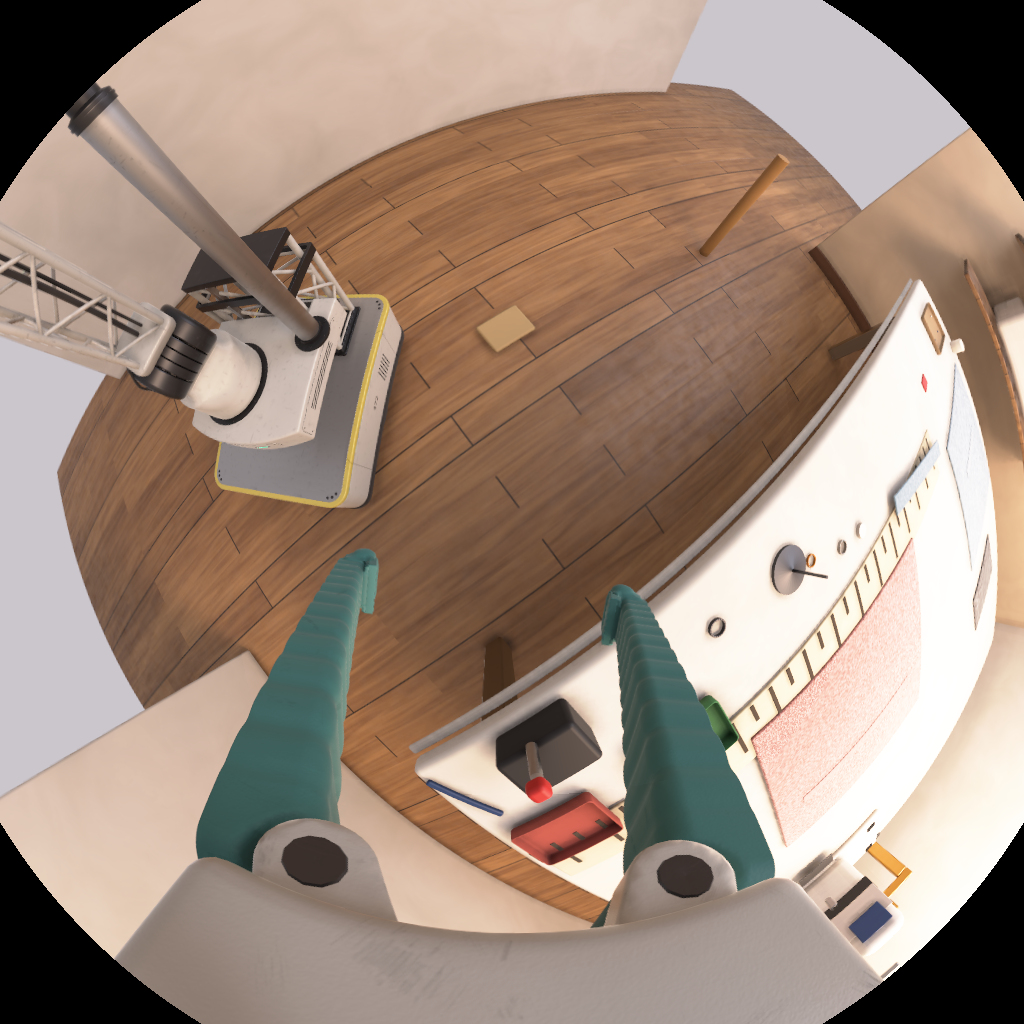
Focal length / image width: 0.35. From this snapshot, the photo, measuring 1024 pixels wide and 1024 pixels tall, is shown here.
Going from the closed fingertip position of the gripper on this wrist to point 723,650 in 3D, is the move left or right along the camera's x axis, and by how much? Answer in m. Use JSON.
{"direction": "right", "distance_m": 0.370}

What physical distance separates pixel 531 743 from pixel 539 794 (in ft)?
0.320

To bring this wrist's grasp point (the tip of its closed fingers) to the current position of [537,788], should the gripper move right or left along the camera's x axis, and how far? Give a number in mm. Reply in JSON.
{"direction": "right", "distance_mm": 45}

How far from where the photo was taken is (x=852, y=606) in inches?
20.12

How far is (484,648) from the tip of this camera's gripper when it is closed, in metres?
0.997

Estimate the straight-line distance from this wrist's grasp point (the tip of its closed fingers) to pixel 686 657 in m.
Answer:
0.393

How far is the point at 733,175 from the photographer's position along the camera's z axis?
126.4cm

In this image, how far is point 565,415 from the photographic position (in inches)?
47.69

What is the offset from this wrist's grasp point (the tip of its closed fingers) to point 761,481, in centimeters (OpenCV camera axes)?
(47.8, -12.7, 26.1)

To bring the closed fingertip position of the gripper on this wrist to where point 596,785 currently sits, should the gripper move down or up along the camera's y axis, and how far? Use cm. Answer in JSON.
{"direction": "down", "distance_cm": 40.7}

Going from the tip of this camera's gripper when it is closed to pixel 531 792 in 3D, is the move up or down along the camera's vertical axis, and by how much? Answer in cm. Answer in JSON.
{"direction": "down", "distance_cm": 23.2}

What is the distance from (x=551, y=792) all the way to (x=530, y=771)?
0.144ft

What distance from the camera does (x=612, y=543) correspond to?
1.221 meters

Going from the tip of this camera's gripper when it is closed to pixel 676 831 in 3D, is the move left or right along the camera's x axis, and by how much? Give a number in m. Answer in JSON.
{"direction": "right", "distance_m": 0.048}

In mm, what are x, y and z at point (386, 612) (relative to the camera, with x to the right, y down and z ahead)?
(-441, 353, 1184)

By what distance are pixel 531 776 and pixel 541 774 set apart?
12mm

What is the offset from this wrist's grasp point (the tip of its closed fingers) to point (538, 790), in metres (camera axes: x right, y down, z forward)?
(0.046, 0.228, 0.012)

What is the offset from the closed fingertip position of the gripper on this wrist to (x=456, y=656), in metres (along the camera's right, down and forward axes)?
(-0.179, 0.440, 0.902)

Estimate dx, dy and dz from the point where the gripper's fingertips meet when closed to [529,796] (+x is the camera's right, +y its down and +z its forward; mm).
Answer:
(36, 237, 11)

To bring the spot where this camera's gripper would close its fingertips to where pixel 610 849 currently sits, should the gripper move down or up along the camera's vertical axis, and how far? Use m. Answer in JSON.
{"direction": "down", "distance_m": 0.618}
